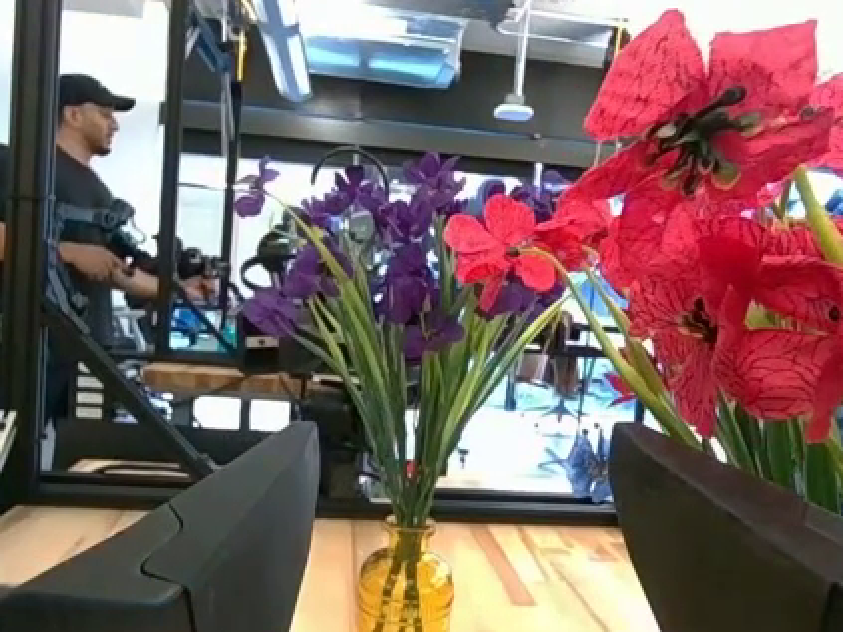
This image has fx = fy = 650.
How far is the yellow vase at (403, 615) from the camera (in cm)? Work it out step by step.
Actual size ~ 5.7 cm
Edge pixels: (360, 613), (449, 618)
Size in the image = sqrt((449 - 360)**2 + (618 - 613)**2) = 89 px
Depth = focal length * actual size / size in the image = 650 * 5.7 / 89 = 41.6 cm
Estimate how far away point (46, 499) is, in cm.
72.9
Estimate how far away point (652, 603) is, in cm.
9.2
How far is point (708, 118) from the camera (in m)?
0.090
